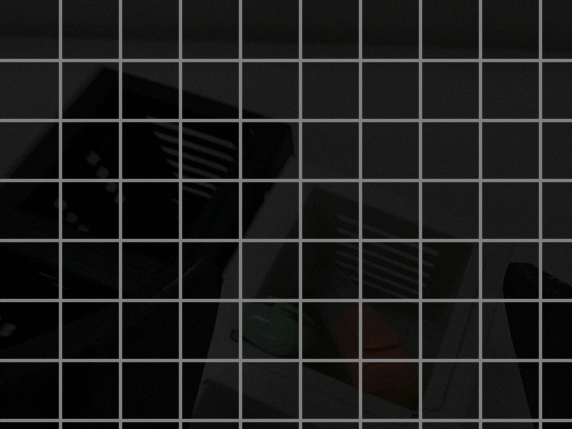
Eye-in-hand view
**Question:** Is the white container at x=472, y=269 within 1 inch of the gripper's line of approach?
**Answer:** No.

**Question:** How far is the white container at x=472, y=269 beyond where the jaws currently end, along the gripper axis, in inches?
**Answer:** 1.5 inches.

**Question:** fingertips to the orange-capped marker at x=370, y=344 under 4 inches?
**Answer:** Yes.

